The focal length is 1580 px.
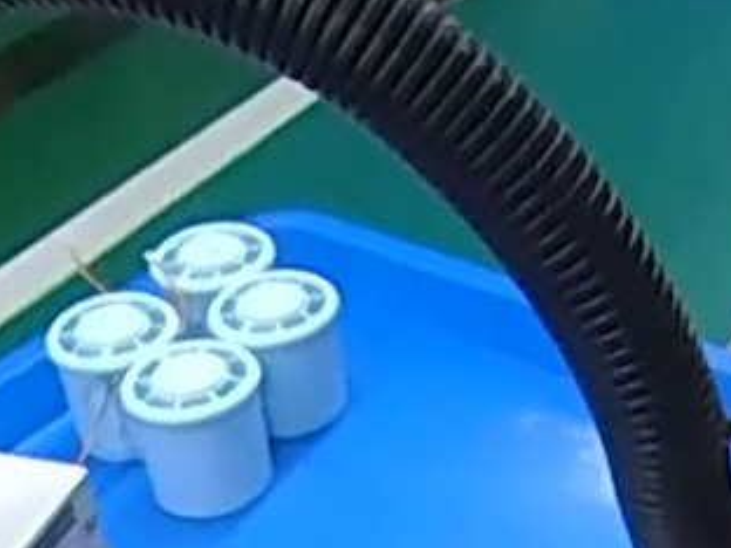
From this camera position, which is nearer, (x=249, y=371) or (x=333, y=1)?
(x=333, y=1)

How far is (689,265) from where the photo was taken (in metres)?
1.45

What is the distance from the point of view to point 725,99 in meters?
1.27

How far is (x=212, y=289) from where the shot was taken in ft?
2.36

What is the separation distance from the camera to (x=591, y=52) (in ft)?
4.19

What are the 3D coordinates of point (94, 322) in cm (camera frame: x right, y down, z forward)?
(-11.6, 2.1, 69.9)

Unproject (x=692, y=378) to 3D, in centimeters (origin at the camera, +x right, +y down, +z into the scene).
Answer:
(6.9, 2.2, 32.9)

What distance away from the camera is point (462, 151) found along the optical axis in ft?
1.01

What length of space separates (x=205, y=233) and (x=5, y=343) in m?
0.10

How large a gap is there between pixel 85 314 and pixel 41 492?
184mm

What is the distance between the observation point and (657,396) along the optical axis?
0.33m

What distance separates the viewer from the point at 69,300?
729mm

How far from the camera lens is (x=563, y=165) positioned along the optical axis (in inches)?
12.22

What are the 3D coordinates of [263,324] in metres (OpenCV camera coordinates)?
(-0.043, 0.022, 0.681)

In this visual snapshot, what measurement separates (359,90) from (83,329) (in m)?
0.41

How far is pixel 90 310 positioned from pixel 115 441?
5.8 centimetres

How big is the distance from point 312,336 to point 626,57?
2.152ft

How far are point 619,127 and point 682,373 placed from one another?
103.7 cm

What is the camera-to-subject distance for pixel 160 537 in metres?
0.68
